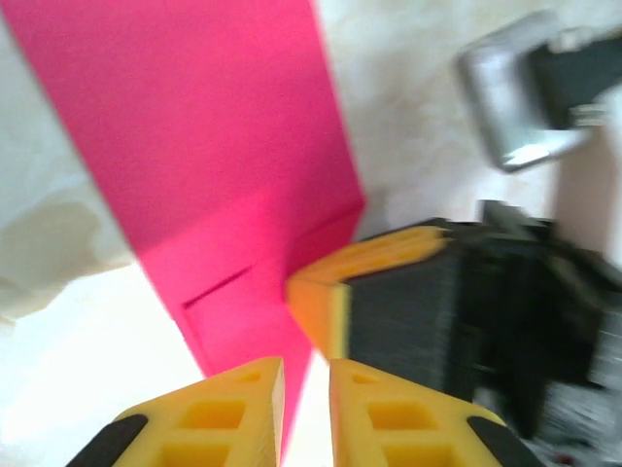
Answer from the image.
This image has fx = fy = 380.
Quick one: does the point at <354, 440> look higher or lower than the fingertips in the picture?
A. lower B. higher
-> A.
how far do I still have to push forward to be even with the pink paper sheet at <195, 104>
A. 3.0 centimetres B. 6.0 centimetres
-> B.
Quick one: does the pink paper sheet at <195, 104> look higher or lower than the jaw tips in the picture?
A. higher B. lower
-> A.
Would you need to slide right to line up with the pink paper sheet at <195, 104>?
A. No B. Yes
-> A.
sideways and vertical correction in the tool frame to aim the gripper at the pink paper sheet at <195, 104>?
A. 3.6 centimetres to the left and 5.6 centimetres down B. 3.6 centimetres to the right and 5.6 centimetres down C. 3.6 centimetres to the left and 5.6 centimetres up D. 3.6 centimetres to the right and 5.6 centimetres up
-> C.
